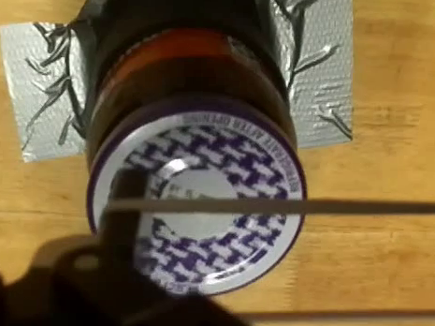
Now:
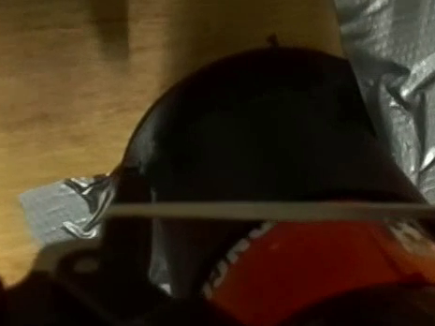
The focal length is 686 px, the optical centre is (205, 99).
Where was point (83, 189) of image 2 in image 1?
[46, 32]
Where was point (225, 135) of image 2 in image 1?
out of view
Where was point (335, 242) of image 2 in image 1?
[187, 35]
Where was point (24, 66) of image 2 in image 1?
out of view
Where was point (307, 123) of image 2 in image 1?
out of view
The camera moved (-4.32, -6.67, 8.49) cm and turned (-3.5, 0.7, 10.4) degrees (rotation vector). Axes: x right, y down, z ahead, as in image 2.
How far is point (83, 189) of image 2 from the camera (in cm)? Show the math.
In image 1: (46, 32)
Lens distortion: small
Without the rotation = (46, 32) rotated by (3.5, -0.7, -10.4) degrees = (23, 20)
Parallax in y = 20 − 189 = -169 px
Pixels from centre = 20 − 99 = -79 px
Depth = (focal length × move down − pixels from centre × move ahead) / parallax = (686 × (-6.67) − (-79) × 8.49) / (-169) = (-4575.62 − (-670.71)) / (-169) = -3904.91 / (-169) = 23.1 cm
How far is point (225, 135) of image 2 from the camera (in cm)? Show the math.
In image 1: out of view, so can't triangulate
Estimated depth ≈ 19.9 cm
